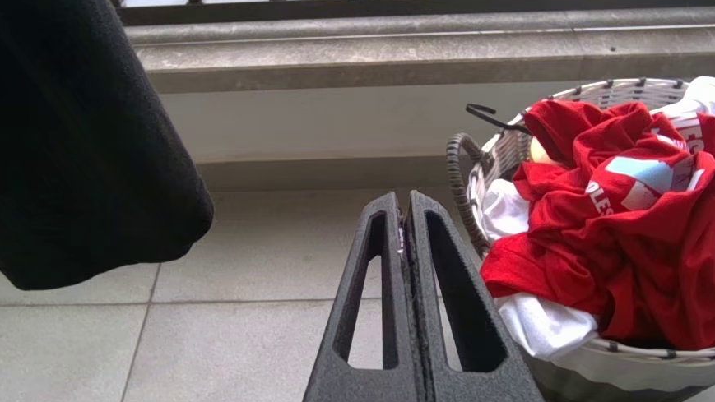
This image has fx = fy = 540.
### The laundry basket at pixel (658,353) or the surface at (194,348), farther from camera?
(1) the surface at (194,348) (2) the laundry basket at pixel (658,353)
(1)

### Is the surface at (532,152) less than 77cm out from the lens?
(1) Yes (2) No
(1)

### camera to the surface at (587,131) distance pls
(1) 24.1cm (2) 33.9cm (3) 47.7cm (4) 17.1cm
(3)

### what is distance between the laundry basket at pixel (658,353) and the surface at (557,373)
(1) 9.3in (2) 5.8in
(2)

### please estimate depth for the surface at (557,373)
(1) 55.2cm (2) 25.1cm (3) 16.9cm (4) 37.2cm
(1)

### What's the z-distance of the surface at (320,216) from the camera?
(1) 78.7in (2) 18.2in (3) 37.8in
(3)

